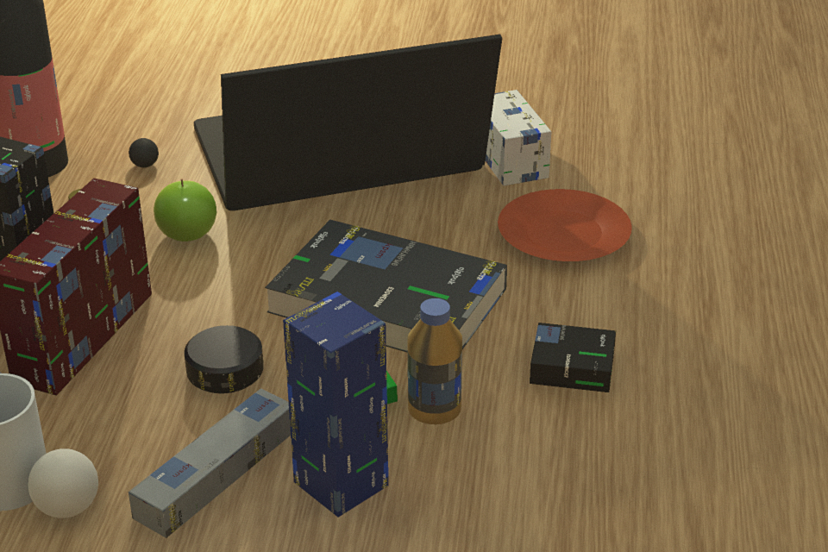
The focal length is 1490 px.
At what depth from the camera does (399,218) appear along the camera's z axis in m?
1.905

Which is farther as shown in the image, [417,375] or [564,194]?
[564,194]

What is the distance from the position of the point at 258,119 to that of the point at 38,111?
32.1 centimetres

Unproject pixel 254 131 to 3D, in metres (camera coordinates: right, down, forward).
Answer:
(-0.196, -0.177, 1.830)

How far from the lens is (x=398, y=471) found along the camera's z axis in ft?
4.969

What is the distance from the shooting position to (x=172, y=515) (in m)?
1.431

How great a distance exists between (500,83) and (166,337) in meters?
0.745

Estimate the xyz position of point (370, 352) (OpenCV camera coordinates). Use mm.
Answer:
(-40, 71, 1383)

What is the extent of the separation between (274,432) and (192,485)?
120mm

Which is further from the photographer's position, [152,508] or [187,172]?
[187,172]

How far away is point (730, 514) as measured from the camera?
1.462 m

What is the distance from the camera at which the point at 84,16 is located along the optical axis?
240.4 cm

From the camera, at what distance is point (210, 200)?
183.9cm

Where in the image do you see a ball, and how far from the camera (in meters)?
(63, 483), 1.421 meters

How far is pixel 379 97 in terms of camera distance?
6.071 ft

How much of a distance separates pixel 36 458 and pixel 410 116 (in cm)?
68.0

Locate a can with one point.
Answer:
(223, 359)

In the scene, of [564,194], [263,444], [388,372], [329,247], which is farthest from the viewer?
[564,194]

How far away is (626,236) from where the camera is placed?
6.044 ft
